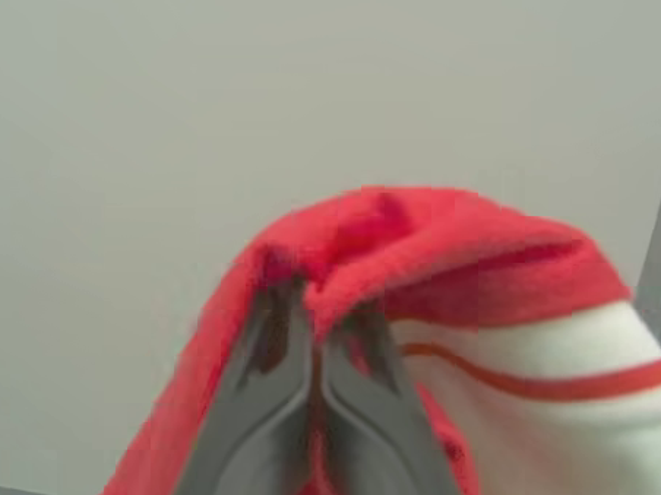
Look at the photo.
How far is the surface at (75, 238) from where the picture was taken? about 669 millimeters
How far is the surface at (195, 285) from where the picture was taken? about 670 millimeters
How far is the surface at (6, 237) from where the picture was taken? about 676 millimeters
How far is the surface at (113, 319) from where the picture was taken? about 695 millimeters
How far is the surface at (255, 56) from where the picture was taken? about 594 millimeters
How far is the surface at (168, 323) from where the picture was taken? about 688 millimeters
